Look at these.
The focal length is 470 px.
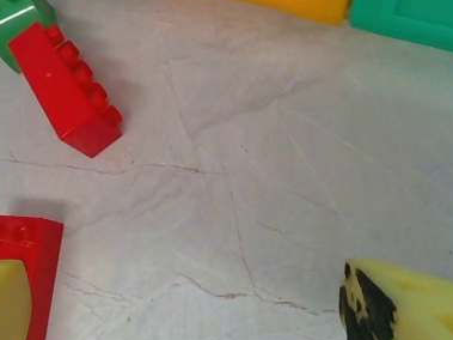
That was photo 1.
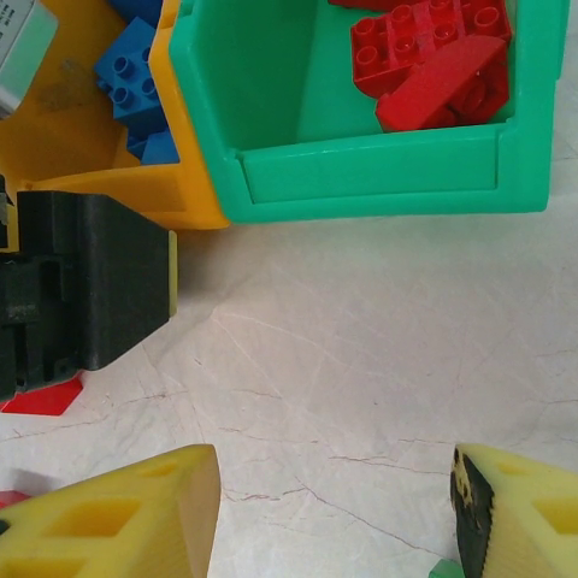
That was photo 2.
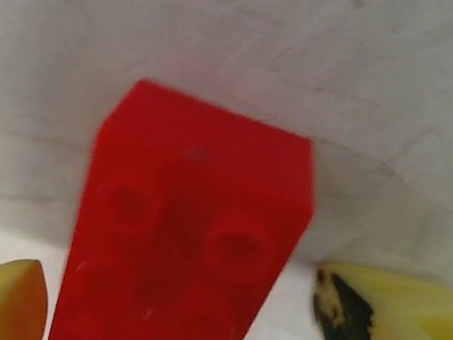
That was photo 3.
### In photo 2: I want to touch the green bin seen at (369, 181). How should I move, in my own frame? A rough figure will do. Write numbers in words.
One inch right / one inch up / four inches forward.

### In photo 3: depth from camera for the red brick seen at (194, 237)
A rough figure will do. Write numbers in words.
Three inches.

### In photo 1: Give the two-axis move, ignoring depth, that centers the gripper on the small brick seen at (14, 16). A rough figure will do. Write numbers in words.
Three inches left / zero inches up.

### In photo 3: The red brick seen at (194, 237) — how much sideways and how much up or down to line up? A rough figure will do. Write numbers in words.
Zero inches right / one inch up.

